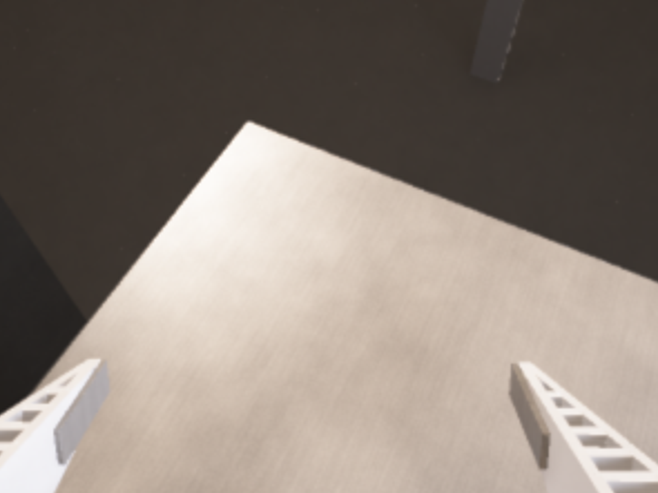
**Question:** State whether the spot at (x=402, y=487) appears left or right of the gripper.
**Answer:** right

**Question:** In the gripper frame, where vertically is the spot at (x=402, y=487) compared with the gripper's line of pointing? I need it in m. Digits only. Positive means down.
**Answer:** +0.060

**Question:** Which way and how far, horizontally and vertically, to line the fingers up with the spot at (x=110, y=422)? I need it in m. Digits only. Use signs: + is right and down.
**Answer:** (-0.073, +0.046)

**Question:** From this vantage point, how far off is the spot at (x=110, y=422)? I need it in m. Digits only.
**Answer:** 0.224

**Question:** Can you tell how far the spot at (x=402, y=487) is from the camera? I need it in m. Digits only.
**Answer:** 0.213

